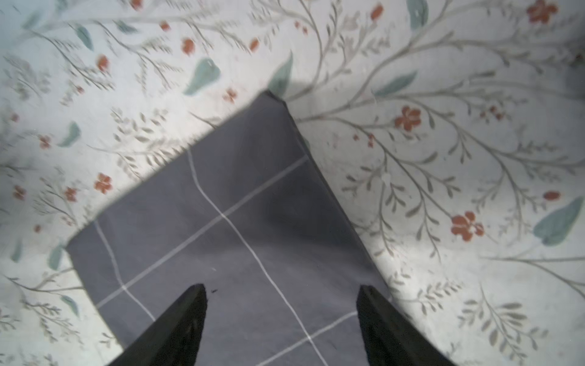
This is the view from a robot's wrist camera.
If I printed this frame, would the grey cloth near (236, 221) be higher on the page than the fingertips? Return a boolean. true
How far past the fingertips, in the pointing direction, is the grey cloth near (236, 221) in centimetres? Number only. 6.7
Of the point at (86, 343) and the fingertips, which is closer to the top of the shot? the fingertips
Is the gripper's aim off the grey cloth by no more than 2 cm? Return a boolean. false
